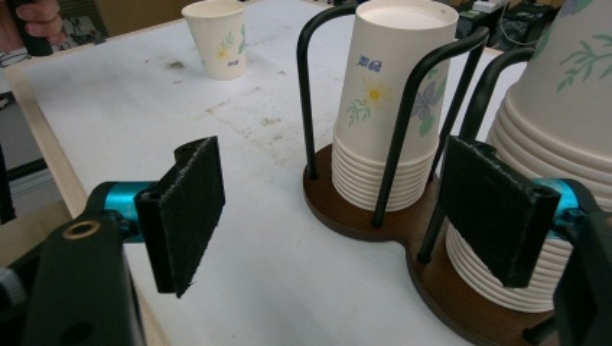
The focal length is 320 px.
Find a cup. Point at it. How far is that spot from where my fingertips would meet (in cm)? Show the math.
Where the fingertips would meet: pixel (330, 191), depth ≈ 11.2 cm
Cup: pixel (224, 23), depth ≈ 35.9 cm
Ahead = object depth − fingertip depth = 35.9 − 11.2 = 24.7 cm
Right of the fingertips ≈ -10.2 cm
Down from the fingertips ≈ -17.8 cm
Total distance = √(ahead² + right² + down²) = √(24.7² + (-10.2)² + (-17.8)²) = 32.1 cm
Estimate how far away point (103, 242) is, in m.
0.062
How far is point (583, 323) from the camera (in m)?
0.062
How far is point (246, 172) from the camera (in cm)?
27.6
